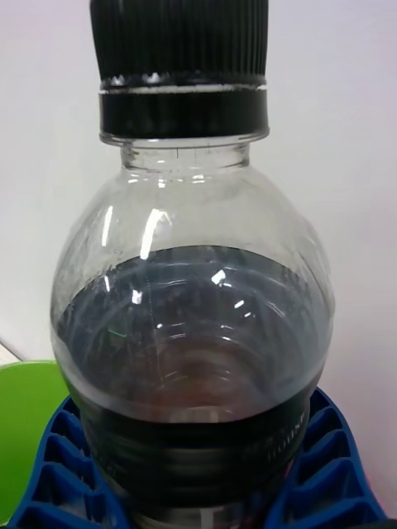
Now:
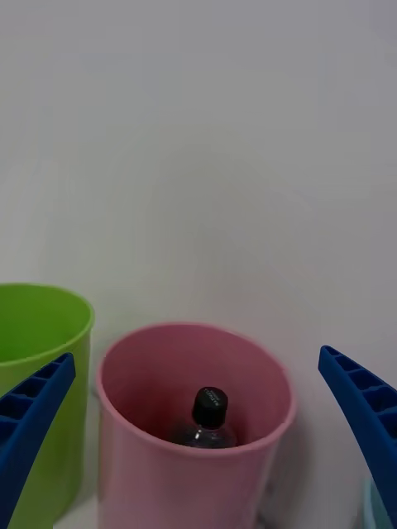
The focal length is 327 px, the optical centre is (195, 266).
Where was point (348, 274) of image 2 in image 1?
out of view
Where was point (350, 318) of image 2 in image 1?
out of view
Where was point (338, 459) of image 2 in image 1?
out of view
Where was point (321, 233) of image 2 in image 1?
out of view
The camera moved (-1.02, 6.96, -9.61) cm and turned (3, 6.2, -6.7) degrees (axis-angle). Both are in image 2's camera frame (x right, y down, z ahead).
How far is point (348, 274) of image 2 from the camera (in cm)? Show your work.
Match in image 1: out of view, so can't triangulate
Depth by eye ≈ 27.4 cm
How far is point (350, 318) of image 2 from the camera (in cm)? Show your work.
Match in image 1: out of view, so can't triangulate
Depth by eye ≈ 28.0 cm
